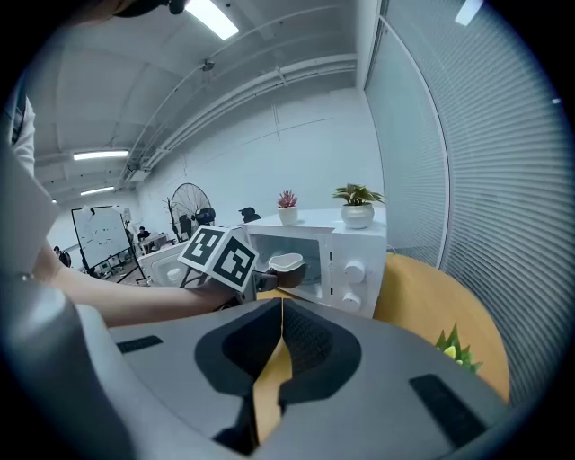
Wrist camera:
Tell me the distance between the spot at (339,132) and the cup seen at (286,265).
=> roughly 2.107 m
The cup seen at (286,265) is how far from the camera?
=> roughly 0.327 m
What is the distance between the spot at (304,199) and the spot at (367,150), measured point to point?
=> roughly 1.147 m
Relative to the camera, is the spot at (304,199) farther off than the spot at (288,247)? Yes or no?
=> yes
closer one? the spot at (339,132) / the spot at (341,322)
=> the spot at (341,322)
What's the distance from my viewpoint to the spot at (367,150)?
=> roughly 1.505 m
